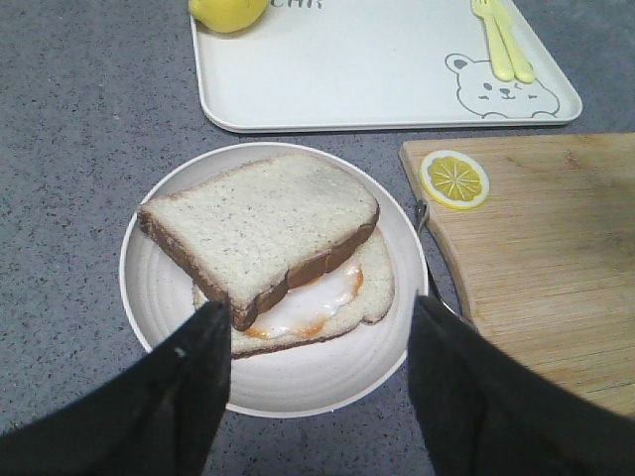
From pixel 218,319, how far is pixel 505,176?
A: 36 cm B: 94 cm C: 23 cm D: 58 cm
A
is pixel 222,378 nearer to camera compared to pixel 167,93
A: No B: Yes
B
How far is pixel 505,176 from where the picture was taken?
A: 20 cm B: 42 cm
B
